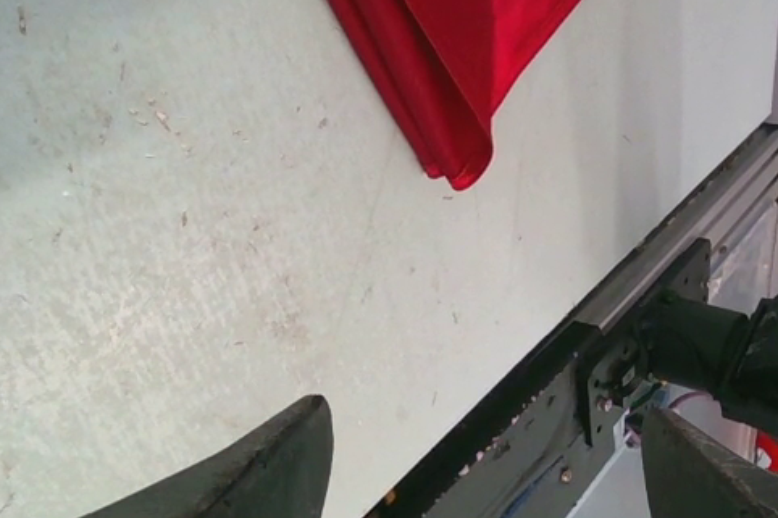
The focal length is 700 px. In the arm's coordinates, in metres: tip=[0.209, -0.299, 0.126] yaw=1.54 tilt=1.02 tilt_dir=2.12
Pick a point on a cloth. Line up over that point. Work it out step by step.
Cloth: pixel (449, 13)
Going straight down, the gripper lands at: (178, 308)
Gap right in the picture ~ 0.113 m
Gap up in the picture ~ 0.087 m
Picture right, in the arm's axes = (cos(yaw), sin(yaw)) = (cos(1.54), sin(1.54)) = (0.031, 1.000)
Picture up, in the arm's axes = (-sin(yaw), cos(yaw)) = (-1.000, 0.031)
Move = gap right * picture right + gap up * picture up = 0.113 * (0.031, 1.000) + 0.087 * (-1.000, 0.031) = (-0.083, 0.116) m
Goal = tip + move = (0.209, -0.299) + (-0.083, 0.116) = (0.126, -0.183) m
Distance to move = sqrt((-0.083)**2 + 0.116**2) = 0.143 m
Lined up before moving (within 0.02 m)? 0.143 >= 0.02, so no
